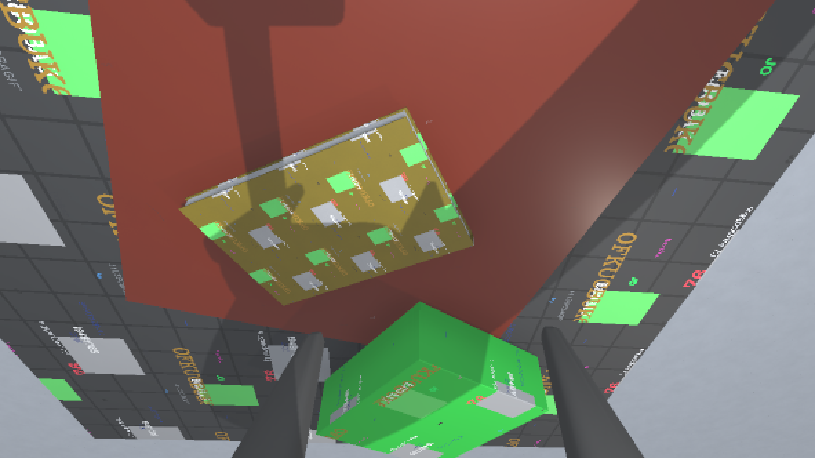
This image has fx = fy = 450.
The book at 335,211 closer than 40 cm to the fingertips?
yes
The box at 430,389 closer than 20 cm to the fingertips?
no
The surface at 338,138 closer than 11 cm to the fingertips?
no
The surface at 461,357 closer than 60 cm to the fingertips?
yes
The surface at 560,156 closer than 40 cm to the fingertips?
yes
